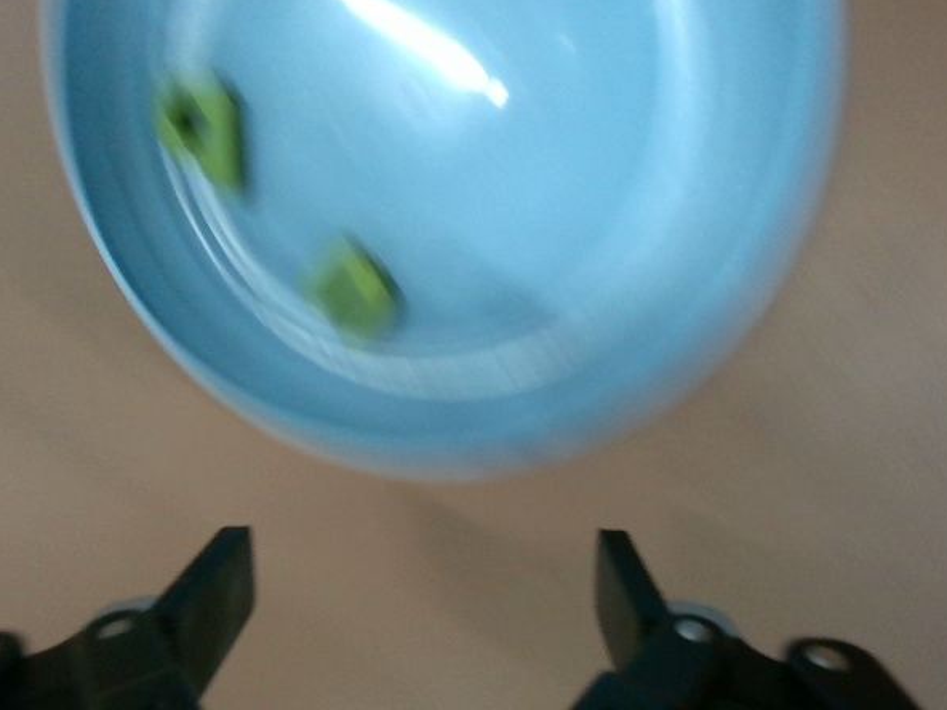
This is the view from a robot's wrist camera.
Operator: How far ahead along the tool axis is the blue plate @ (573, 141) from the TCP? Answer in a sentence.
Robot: The blue plate @ (573, 141) is 1.2 cm ahead.
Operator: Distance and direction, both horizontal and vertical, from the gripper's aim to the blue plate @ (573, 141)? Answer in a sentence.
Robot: Shift 4.0 cm to the right and 11.3 cm up.
